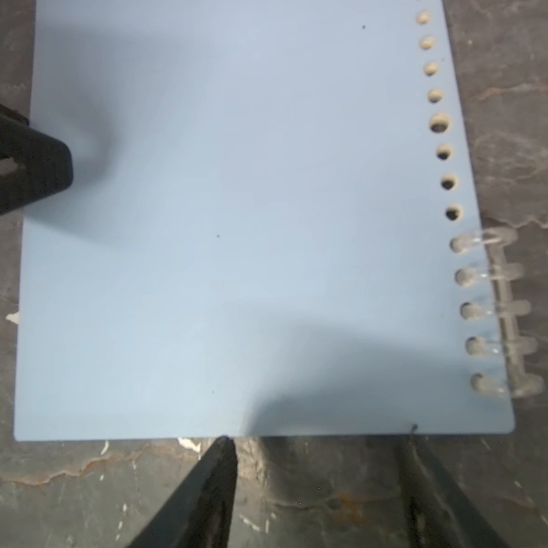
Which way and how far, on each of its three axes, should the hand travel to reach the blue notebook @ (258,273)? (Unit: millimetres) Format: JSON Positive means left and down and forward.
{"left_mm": 22, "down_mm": -39, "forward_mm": 36}
